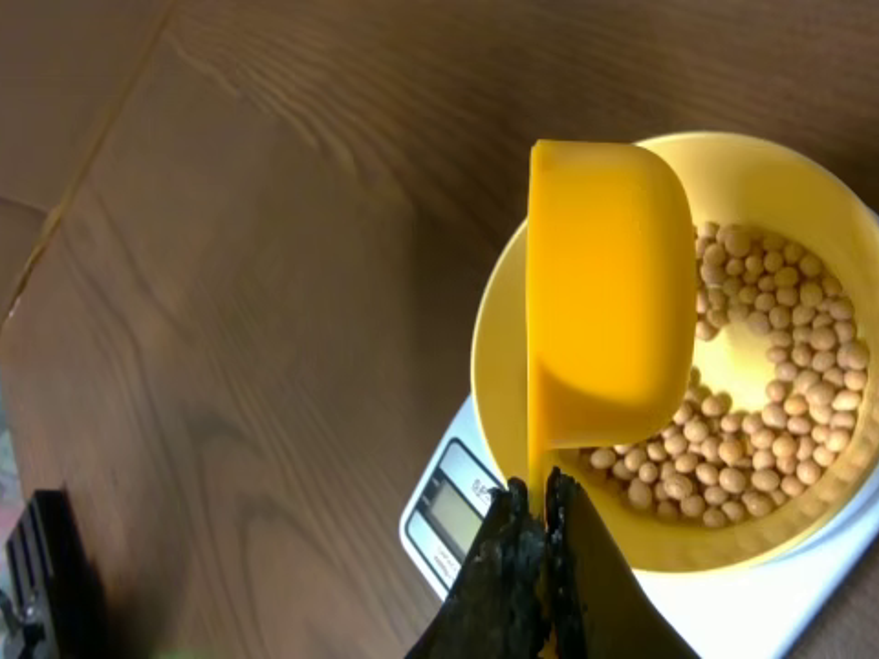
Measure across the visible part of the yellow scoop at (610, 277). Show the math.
Real span ≈ 5.8 cm
Opposite edges: (610, 145), (610, 443)
Span in pixels = 443 − 145 = 298 px
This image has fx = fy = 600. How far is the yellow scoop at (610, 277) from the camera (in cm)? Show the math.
Distance from the camera = focal length × real span ÷ span in pixels = 600 × 5.8 ÷ 298 = 11.7 cm
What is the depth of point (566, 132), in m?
0.31
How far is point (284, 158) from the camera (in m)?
0.46
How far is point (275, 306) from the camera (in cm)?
41.4
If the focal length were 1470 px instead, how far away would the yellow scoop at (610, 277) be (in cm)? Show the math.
Distance from the camera = focal length × real span ÷ span in pixels = 1470 × 5.8 ÷ 298 = 28.6 cm
